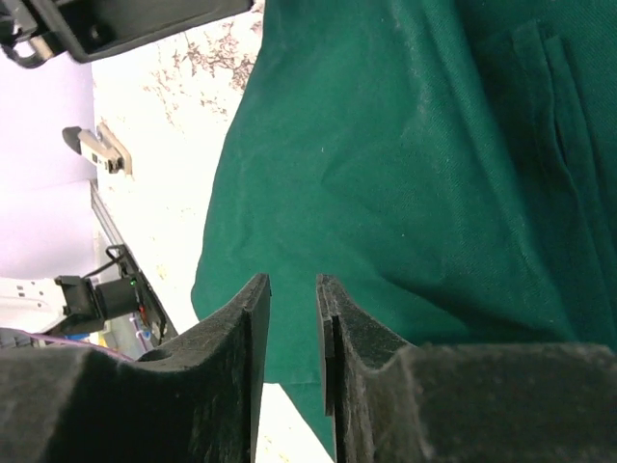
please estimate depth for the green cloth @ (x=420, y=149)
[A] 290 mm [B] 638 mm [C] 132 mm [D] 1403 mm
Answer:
[C] 132 mm
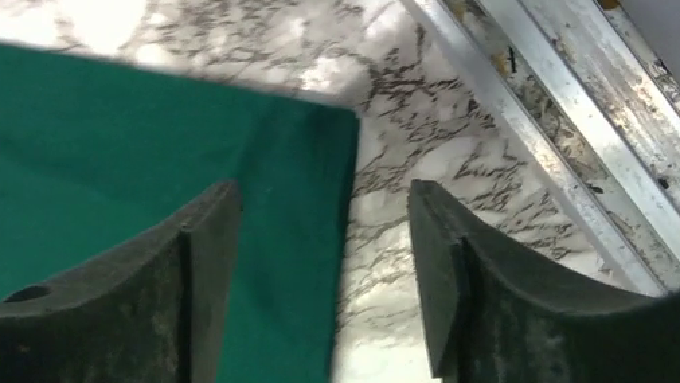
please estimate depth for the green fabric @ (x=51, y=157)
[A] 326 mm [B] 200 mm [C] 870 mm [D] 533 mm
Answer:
[B] 200 mm
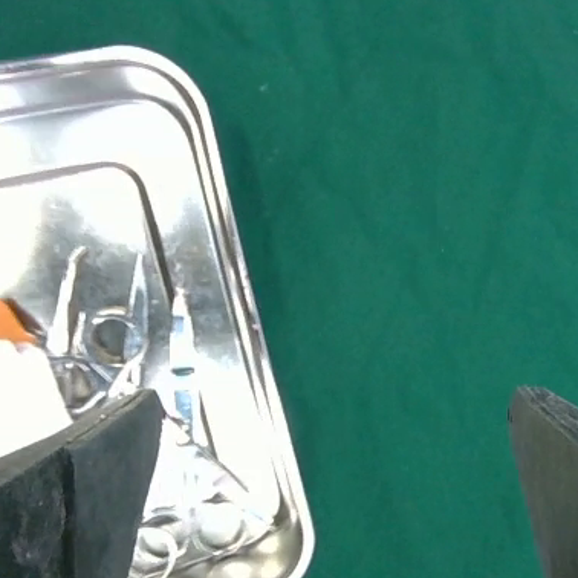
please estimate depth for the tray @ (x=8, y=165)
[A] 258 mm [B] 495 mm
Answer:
[A] 258 mm
